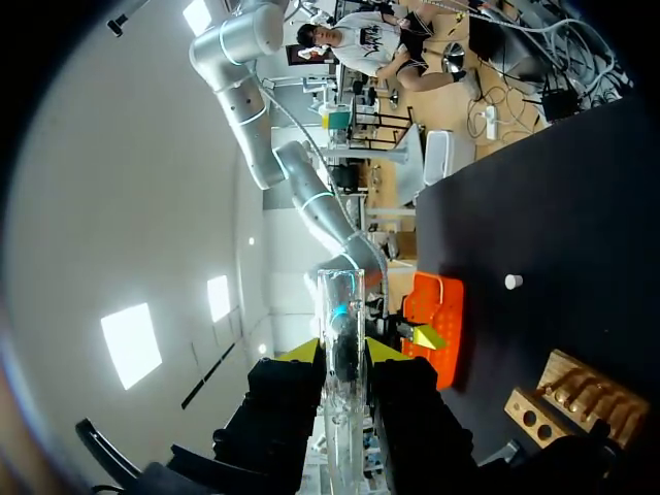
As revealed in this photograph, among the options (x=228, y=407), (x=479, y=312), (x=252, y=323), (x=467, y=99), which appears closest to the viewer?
(x=479, y=312)

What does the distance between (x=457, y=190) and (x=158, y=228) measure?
2.322 m

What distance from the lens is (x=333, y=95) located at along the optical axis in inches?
147.78

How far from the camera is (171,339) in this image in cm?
160.4

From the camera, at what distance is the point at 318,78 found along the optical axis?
3.587 m

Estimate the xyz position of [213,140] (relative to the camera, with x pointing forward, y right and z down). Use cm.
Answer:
(250.9, -188.6, -175.0)

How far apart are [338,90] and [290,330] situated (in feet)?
17.630

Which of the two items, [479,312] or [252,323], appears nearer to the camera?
[479,312]

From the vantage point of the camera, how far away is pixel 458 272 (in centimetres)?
43.7

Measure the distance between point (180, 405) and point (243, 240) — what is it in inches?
119.98

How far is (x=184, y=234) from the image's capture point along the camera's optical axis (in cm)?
203.2

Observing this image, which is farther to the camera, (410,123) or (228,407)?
(228,407)

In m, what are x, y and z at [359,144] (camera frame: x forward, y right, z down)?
(3.722, 0.347, -2.136)

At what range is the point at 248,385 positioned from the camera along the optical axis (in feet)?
10.929

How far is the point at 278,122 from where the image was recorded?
5.028 metres

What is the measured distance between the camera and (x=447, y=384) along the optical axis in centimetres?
41.2

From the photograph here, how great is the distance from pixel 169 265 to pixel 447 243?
7.808 ft

